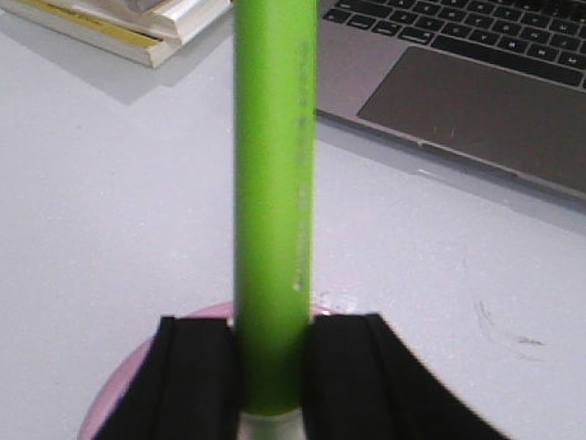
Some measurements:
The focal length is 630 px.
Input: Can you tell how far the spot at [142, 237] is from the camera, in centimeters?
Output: 32.4
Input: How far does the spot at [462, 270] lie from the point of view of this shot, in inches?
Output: 12.2
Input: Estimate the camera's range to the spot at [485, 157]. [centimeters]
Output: 35.1
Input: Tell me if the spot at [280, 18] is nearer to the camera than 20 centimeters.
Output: Yes.
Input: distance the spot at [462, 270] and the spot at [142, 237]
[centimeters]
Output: 16.1
